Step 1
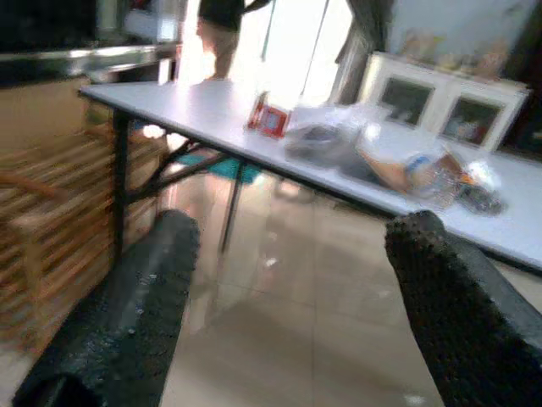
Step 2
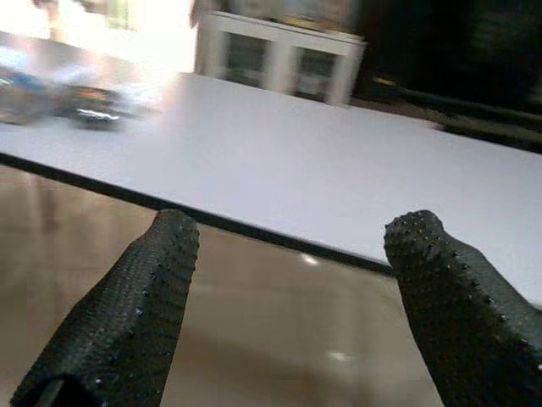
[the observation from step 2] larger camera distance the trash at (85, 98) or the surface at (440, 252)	the trash at (85, 98)
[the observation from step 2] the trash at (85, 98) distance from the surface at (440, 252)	0.519 metres
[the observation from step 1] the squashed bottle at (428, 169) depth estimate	0.490 metres
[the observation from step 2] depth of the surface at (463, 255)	0.074 metres
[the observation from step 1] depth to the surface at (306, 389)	0.916 metres
